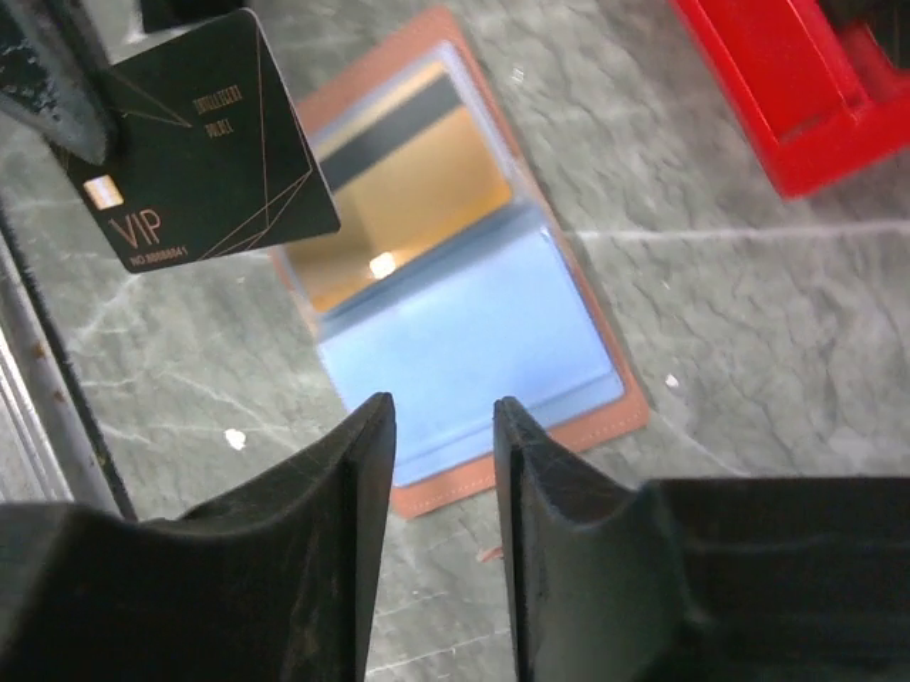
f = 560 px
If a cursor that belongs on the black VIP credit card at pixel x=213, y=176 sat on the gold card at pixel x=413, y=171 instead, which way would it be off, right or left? right
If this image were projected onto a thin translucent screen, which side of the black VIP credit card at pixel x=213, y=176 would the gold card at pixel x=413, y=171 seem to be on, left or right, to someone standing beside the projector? right
